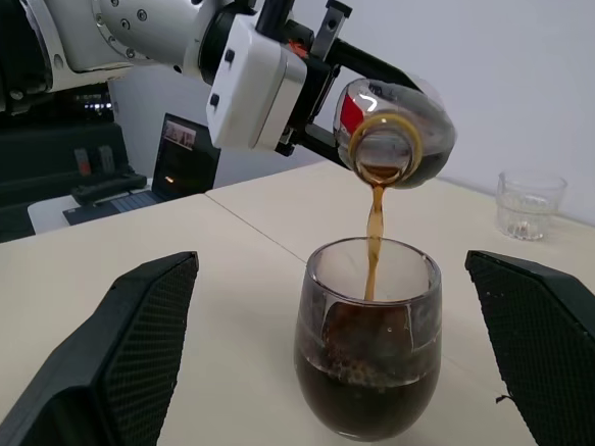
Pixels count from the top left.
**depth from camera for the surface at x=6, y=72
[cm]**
The camera is 20.6 cm from the surface at x=6, y=72.

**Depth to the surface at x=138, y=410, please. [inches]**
I'd estimate 2.5 in.

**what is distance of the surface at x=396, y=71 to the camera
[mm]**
Approximately 196 mm.

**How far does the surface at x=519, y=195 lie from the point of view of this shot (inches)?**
Approximately 21.2 in.

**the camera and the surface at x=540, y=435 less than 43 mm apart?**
No.

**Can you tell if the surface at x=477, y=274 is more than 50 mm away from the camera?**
Yes.

